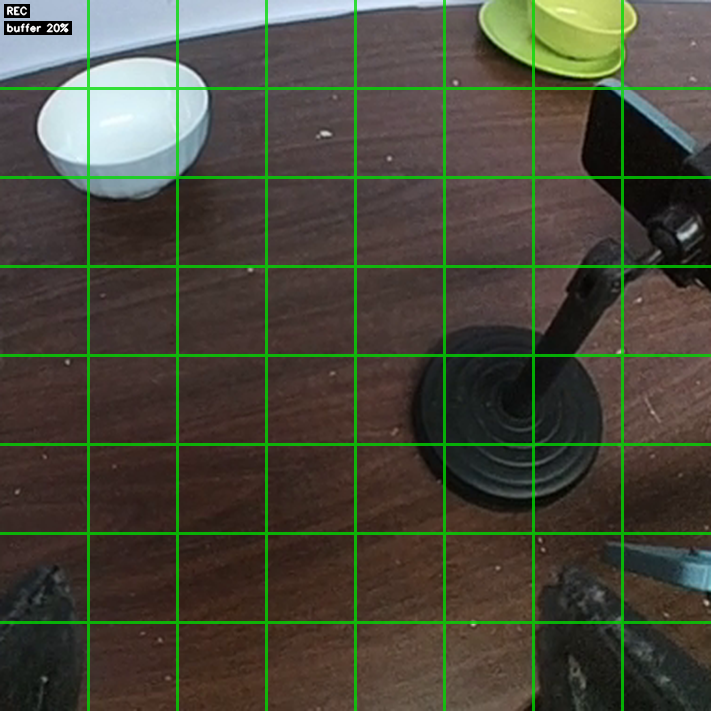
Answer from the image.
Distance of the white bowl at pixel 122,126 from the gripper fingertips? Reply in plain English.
That's about 41.4 cm.

